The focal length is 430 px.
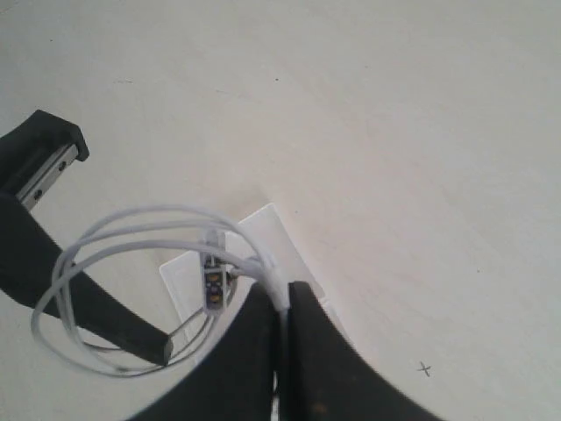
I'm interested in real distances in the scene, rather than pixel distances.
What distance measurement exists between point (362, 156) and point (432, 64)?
0.123m

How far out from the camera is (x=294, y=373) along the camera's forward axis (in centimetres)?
8.4

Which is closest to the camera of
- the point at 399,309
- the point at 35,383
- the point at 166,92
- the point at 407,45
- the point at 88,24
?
the point at 399,309

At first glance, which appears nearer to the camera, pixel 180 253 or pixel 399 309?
pixel 399 309

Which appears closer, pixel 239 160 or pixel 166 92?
pixel 239 160

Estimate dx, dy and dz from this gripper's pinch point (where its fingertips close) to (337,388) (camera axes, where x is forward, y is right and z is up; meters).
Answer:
(-0.051, 0.010, 0.001)

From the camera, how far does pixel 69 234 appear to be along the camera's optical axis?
41.8 cm

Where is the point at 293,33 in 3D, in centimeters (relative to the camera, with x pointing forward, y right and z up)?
(48.5, 1.6, 17.8)

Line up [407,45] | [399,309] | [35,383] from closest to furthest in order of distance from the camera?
1. [399,309]
2. [35,383]
3. [407,45]

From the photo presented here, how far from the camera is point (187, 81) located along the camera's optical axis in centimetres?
48.5

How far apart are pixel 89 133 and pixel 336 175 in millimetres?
277

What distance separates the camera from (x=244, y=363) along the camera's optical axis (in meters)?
0.077

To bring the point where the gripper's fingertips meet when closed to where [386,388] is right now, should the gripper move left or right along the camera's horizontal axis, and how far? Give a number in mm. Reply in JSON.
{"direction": "right", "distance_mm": 18}

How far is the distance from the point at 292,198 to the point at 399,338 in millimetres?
145

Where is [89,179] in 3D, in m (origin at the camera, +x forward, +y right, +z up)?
(0.446, -0.194, 0.014)

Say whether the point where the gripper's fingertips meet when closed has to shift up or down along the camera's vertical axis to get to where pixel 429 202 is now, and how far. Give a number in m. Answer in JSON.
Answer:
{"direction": "up", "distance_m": 0.025}

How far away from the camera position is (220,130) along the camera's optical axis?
1.451 feet

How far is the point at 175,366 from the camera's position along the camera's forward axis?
0.340 metres

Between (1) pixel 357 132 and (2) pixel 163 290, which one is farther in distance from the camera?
(1) pixel 357 132

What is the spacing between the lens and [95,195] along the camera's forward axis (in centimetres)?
43.5

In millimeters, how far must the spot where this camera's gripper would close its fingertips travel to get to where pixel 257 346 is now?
37

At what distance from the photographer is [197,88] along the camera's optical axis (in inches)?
18.76

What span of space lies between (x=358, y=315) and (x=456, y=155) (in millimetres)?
162

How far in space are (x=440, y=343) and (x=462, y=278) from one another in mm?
52

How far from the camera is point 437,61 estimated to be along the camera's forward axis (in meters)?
0.426

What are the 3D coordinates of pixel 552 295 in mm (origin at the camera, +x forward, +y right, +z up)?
(311, 195, -72)

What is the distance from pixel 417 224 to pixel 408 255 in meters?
0.028
